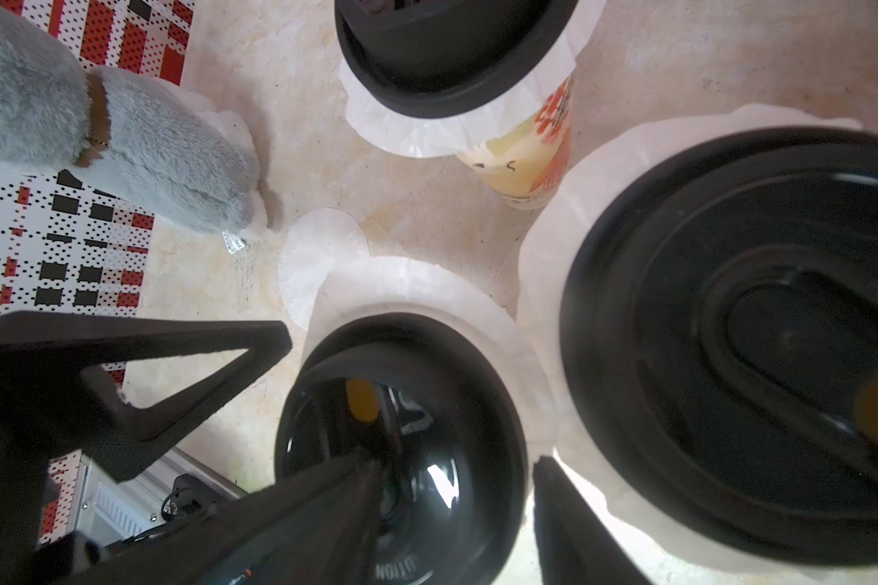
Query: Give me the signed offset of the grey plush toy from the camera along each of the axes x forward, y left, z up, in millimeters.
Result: (294, 274, 130)
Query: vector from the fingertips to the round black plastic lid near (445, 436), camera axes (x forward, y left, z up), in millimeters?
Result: (-3, 3, 15)
